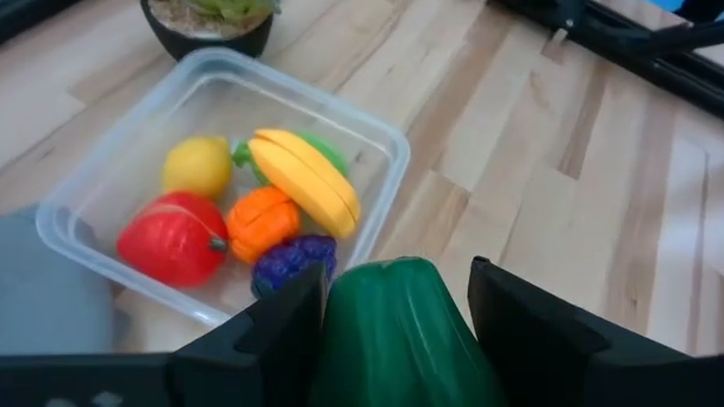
Of the red fruit located at <170, 240> and the lemon located at <198, 168>, the camera is farther from the lemon.
The dark green veggie located at <399, 338> and the point at <654, 17> sit about 0.692 m from each other.
The distance from the camera to the yellow banana located at <311, 181> is 0.240 m.
As far as I can tell, the dark green veggie located at <399, 338> is 0.078 m from the camera.
As far as I can tell, the point at <679, 220> is 0.381 m from the camera.
The extra depth of the point at <654, 17> over the point at <292, 200> is 0.305 m.
The 3D distance between the yellow banana located at <311, 181> and the point at <292, 200> comes to 0.019 m.
